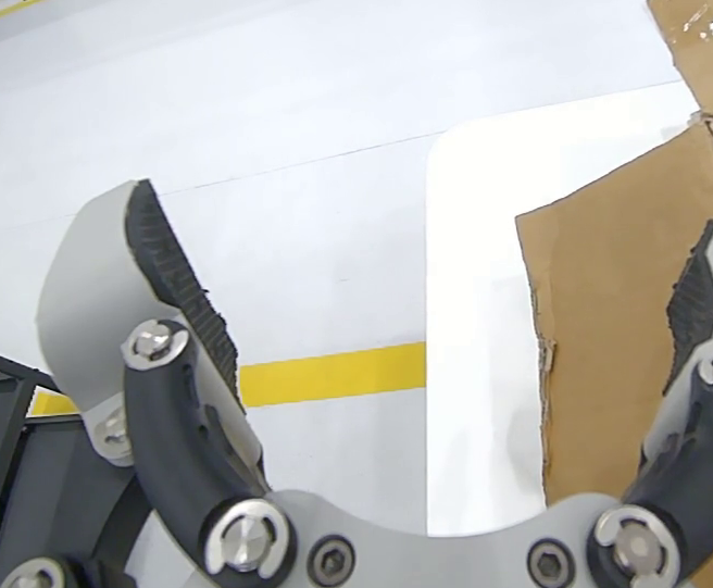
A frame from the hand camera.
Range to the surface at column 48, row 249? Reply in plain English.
The depth of the surface at column 48, row 249 is 179.2 cm.

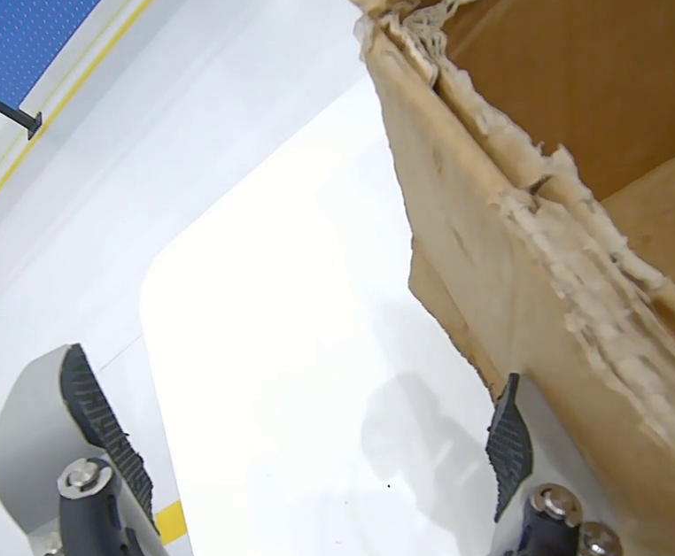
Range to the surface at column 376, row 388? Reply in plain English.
The depth of the surface at column 376, row 388 is 25.3 cm.

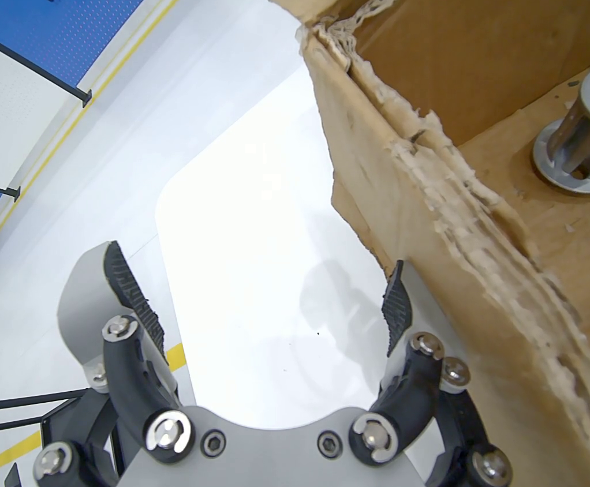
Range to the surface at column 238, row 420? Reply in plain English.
The depth of the surface at column 238, row 420 is 24.8 cm.

